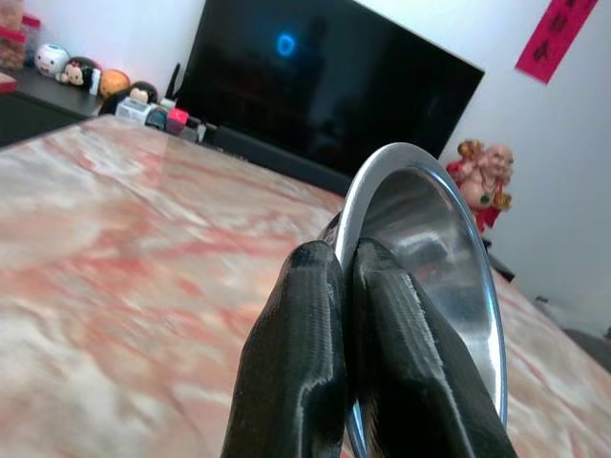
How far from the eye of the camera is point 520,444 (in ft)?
1.149

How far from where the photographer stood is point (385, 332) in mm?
63

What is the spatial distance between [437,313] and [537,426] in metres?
0.424

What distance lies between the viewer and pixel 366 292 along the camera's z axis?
2.90 inches

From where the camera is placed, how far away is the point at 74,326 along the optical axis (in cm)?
26.9

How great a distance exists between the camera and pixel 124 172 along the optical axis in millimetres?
542

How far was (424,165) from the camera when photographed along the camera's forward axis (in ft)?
0.485

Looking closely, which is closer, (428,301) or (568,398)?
(428,301)

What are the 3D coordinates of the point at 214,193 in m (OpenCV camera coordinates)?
(-0.146, -0.054, 0.602)

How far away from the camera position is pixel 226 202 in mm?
586

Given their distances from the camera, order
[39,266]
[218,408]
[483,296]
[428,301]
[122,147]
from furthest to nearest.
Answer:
[122,147] > [39,266] > [218,408] > [483,296] > [428,301]

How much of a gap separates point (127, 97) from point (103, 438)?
1306 millimetres

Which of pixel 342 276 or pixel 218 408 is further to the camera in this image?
pixel 218 408

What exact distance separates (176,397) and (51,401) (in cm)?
6.9

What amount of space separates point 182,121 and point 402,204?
4.291 feet

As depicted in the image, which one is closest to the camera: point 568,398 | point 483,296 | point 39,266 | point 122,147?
point 483,296

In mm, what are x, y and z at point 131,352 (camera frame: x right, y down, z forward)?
(-123, 87, 268)

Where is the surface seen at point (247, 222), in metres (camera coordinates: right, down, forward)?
(-0.085, -0.007, 0.550)

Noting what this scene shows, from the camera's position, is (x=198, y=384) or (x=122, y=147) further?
(x=122, y=147)

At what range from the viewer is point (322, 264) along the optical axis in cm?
7.6

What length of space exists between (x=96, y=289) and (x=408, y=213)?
0.869 ft

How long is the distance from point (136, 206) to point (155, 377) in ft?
0.870

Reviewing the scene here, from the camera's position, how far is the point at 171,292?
34.5cm
